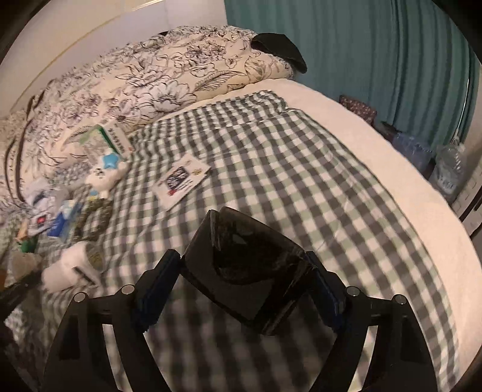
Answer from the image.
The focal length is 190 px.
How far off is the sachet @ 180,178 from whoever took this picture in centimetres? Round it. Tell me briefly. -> 20 cm or so.
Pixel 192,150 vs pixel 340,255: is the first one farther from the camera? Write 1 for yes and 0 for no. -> 1
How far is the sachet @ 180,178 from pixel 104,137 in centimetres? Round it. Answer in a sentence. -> I'd say 18 cm.
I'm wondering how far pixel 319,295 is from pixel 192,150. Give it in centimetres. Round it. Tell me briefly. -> ~23 cm
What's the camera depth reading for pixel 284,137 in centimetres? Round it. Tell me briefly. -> About 21 cm from the camera.
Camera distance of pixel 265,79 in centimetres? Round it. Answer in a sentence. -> The depth is 44 cm.
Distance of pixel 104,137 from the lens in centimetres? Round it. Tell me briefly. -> 23 cm.
